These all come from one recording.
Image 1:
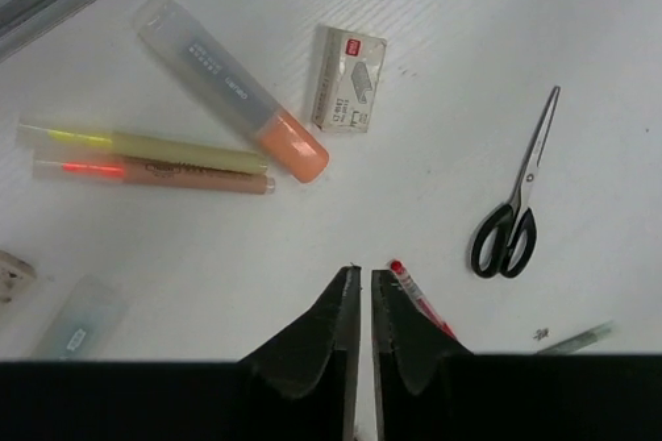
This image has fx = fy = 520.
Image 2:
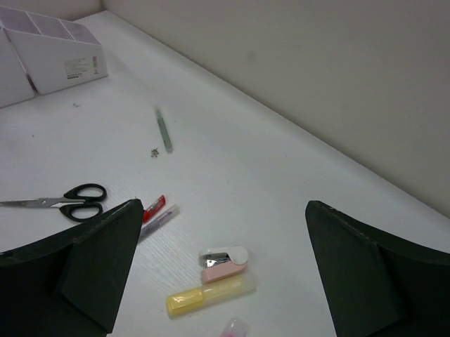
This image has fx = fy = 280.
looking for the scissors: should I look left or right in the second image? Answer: left
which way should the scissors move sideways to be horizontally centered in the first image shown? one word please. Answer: left
